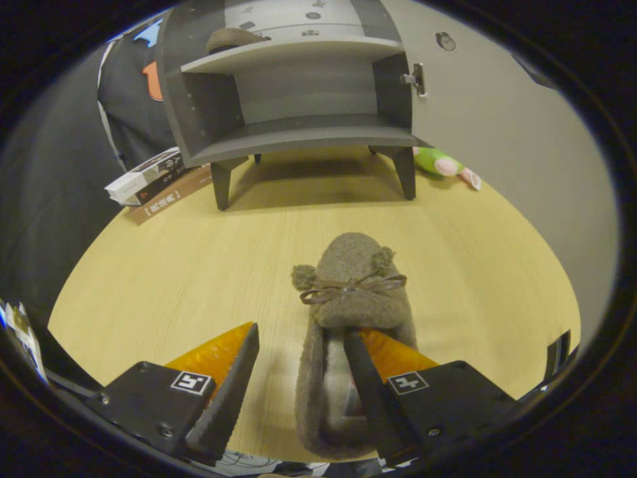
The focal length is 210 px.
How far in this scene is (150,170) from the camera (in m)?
0.34

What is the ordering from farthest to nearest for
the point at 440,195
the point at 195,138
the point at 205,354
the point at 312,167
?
the point at 312,167 → the point at 440,195 → the point at 195,138 → the point at 205,354

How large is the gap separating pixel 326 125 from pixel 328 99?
196mm

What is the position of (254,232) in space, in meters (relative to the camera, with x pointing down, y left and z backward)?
(-0.012, 0.096, -0.312)

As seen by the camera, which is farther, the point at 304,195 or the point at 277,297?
the point at 304,195

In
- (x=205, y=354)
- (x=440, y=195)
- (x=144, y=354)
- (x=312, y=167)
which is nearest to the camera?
(x=205, y=354)

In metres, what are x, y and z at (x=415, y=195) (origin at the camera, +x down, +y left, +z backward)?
(-0.089, -0.175, -0.347)

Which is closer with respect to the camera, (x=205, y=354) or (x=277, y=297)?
(x=205, y=354)

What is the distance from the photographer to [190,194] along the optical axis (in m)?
0.45

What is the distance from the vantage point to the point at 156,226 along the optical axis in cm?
35.7

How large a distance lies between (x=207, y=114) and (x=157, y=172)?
0.669ft

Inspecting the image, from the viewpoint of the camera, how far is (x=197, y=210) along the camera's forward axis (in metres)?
0.39

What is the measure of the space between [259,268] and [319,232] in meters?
0.10

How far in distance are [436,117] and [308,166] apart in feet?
1.13

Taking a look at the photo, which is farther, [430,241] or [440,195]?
[440,195]

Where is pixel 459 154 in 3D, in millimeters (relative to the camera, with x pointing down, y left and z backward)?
(-102, -152, -170)

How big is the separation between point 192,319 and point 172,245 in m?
0.18

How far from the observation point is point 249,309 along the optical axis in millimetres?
204

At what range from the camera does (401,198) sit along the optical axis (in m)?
0.36

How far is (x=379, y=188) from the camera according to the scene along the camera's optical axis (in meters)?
0.39

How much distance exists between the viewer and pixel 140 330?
167 millimetres

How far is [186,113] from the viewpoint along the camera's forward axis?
0.23 meters

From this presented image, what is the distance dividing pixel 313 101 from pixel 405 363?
1.904 feet
